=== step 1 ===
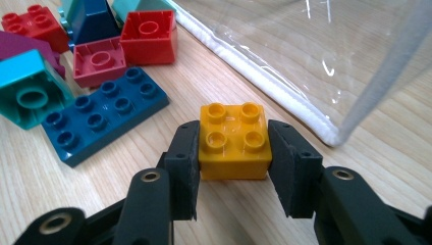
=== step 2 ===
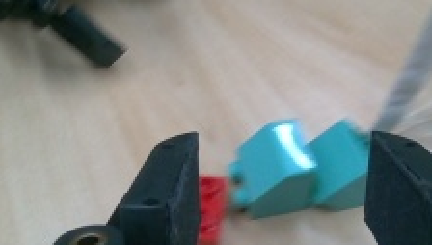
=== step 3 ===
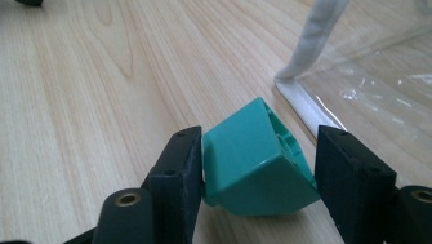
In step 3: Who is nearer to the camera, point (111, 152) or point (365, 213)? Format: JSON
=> {"value": "point (365, 213)"}
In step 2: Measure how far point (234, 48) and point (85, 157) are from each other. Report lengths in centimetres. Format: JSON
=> {"value_cm": 12.0}
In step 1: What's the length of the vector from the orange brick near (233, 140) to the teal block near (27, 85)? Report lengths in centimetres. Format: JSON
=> {"value_cm": 11.3}
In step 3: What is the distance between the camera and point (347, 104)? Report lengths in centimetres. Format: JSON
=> {"value_cm": 14.2}
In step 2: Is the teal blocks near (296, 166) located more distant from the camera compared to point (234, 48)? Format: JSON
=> {"value": false}
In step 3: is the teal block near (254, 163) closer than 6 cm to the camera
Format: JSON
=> {"value": false}
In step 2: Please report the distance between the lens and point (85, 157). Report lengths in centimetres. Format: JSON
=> {"value_cm": 22.6}
